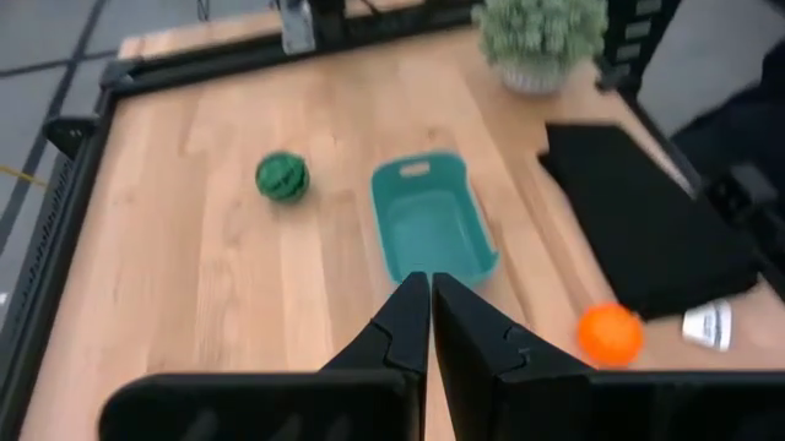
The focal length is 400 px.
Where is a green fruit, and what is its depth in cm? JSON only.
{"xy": [282, 170], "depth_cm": 44.1}
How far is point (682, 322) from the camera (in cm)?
36.0
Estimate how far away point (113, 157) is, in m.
0.556
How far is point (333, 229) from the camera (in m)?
0.457
